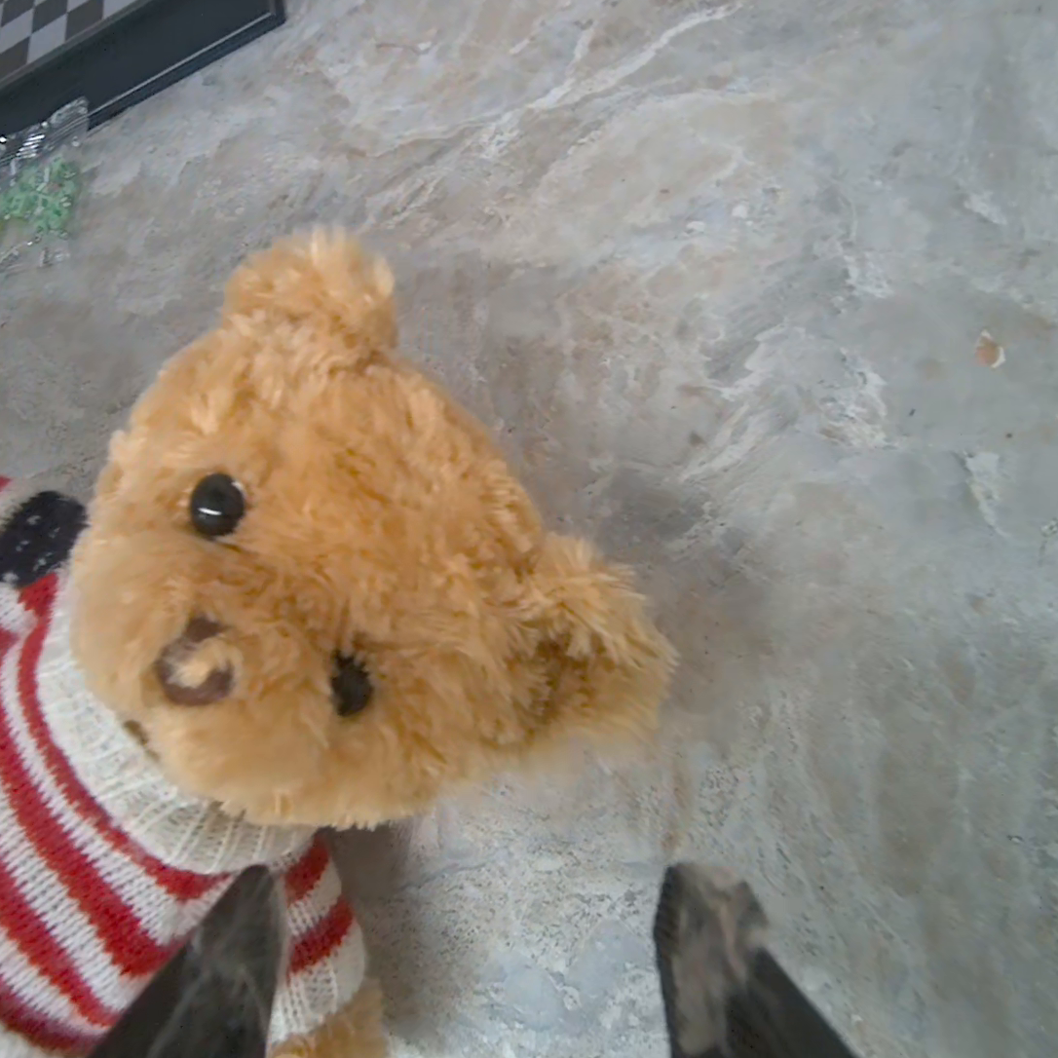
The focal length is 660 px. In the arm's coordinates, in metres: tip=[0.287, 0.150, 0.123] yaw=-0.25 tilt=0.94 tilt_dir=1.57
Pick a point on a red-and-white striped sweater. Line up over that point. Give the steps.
Red-and-white striped sweater: pixel (38, 863)
Where the gripper would land: (569, 881)
Error right in the image ~ -0.102 m
Error up in the image ~ 0.005 m
Image right, in the arm's axes = (cos(yaw), sin(yaw)) = (cos(-0.25), sin(-0.25)) = (0.969, -0.247)
Image up, in the arm's axes = (-sin(yaw), cos(yaw)) = (0.247, 0.969)
Move = error right * image right + error up * image up = -0.102 * (0.969, -0.247) + 0.005 * (0.247, 0.969) = (-0.098, 0.030) m
Goal = tip + move = (0.287, 0.150) + (-0.098, 0.030) = (0.189, 0.180) m
Length of the move = sqrt((-0.098)**2 + 0.030**2) = 0.102 m
Lined up to begin with (within 0.02 m)? 0.102 >= 0.02, so no
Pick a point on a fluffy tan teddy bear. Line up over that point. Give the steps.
Fluffy tan teddy bear: pixel (318, 632)
Where the gripper would land: (569, 881)
Error right in the image ~ -0.032 m
Error up in the image ~ 0.043 m
Image right, in the arm's axes = (cos(yaw), sin(yaw)) = (cos(-0.25), sin(-0.25)) = (0.969, -0.247)
Image up, in the arm's axes = (-sin(yaw), cos(yaw)) = (0.247, 0.969)
Move = error right * image right + error up * image up = -0.032 * (0.969, -0.247) + 0.043 * (0.247, 0.969) = (-0.020, 0.050) m
Goal = tip + move = (0.287, 0.150) + (-0.020, 0.050) = (0.267, 0.200) m
Length of the move = sqrt((-0.020)**2 + 0.050**2) = 0.054 m
Lined up to begin with (within 0.02 m)? 0.054 >= 0.02, so no
